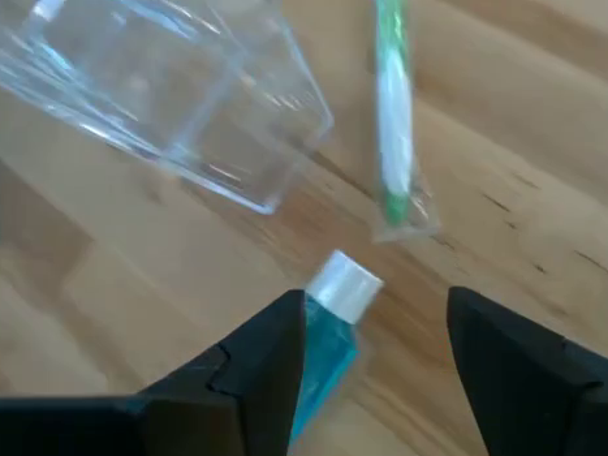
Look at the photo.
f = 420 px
Of the spot at (78,214) and the spot at (375,239), the one nearer the lens is the spot at (375,239).
Of the spot at (35,213) and the spot at (327,362), the one nearer the lens is the spot at (327,362).
Of the spot at (176,353) and the spot at (604,166), the one nearer the lens is the spot at (604,166).
The teal tube near (332,338) and the spot at (604,166) are 0.12 m apart.
In this image, the depth of the teal tube near (332,338) is roughly 0.16 m.
Measured point to point, the spot at (375,239) and the spot at (35,213) are 0.17 m apart.
The spot at (336,110) sits 0.18 m from the camera.
